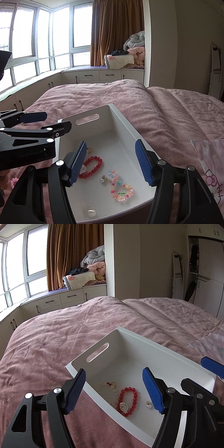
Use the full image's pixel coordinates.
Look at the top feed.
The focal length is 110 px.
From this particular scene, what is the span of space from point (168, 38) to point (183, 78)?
638mm

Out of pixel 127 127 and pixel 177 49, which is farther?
pixel 177 49

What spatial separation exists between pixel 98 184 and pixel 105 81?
1.637 meters

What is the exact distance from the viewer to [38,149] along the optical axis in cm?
7.6

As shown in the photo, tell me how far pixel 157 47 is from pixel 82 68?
4.348 feet

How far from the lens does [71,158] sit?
0.082 m

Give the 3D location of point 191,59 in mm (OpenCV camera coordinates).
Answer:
(1225, -817, 1125)

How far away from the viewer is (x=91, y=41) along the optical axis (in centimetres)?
177.5

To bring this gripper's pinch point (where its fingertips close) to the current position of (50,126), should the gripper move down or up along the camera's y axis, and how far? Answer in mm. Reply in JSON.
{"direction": "up", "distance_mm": 21}

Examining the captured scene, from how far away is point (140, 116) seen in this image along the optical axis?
37.6 cm

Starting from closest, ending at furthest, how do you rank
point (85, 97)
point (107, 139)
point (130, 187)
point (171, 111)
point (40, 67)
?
1. point (130, 187)
2. point (107, 139)
3. point (171, 111)
4. point (85, 97)
5. point (40, 67)

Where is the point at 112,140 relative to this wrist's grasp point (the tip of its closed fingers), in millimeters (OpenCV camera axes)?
(2, 52, 212)

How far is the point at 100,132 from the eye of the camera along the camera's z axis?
1.213ft

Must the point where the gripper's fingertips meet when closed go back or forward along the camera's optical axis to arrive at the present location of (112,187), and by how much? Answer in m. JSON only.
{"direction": "forward", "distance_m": 0.071}

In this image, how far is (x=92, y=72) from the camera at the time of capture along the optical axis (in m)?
1.647

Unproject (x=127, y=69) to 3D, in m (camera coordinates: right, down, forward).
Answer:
(0.252, -0.675, 1.571)

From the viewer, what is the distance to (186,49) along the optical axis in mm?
1071

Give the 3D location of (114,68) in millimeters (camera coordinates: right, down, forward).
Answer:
(34, -690, 1568)

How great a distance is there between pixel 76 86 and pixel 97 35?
1.602 meters

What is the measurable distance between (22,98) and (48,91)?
0.473 metres

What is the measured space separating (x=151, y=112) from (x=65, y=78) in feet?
5.759

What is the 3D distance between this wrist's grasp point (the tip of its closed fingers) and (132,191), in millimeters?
147

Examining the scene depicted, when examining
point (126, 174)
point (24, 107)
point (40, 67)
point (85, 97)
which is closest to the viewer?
point (126, 174)

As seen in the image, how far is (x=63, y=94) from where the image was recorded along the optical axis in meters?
0.675

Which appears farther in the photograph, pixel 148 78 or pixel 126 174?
pixel 148 78

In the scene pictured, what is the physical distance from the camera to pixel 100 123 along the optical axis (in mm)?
358

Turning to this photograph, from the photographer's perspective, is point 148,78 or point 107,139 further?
point 148,78
